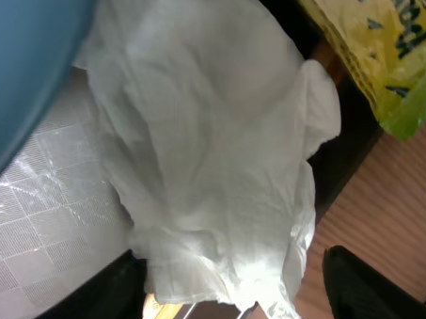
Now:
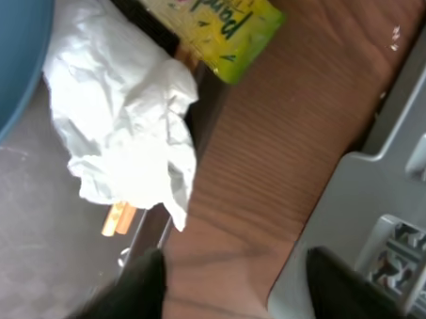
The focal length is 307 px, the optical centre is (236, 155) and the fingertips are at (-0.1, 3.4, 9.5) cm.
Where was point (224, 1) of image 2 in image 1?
out of view
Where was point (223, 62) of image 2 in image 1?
[388, 97]
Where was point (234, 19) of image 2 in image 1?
[420, 24]
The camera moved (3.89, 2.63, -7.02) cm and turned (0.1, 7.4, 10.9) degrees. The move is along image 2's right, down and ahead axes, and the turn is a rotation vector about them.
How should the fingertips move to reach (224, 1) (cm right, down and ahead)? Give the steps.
Match in image 1: out of view, so can't triangulate
Depth by eye ≈ 17.2 cm
Right of the camera = (x - centre x) · depth / focal length = (224 - 236) · 17.2 / 307 = -0.7 cm
Down from the camera = (y - centre y) · depth / focal length = (1 - 155) · 17.2 / 307 = -8.6 cm
Offset = (right, down, depth) - fingertips = (-0.7, -8.6, 17.2) - (-0.1, 3.4, 9.5) = (-0.6, -12.0, 7.7) cm
Is that point where the fingertips would close? no
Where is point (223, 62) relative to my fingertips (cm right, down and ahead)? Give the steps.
Match in image 1: (388, 97)
Lens distortion: small
Corrected for the turn = (388, 97) rotated by (-0.1, -7.4, -10.9) degrees = (329, 78)
Parallax in x = 329 - 223 = 106 px
Pixels from centre = 329 - 236 = 93 px
Depth = (focal length · move right - pixels from centre · move ahead) / parallax = (307 · 3.89 - 93 · (-7.02)) / 106 = (1194.23 - (-652.86)) / 106 = 1847.09 / 106 = 17.4 cm
Right of the camera = (x - centre x) · depth / focal length = (223 - 236) · 17.4 / 307 = -0.7 cm
Down from the camera = (y - centre y) · depth / focal length = (62 - 155) · 17.4 / 307 = -5.3 cm
Offset = (right, down, depth) - fingertips = (-0.7, -5.3, 17.4) - (-0.1, 3.4, 9.5) = (-0.6, -8.7, 7.9) cm
Is that point where the fingertips would close? no
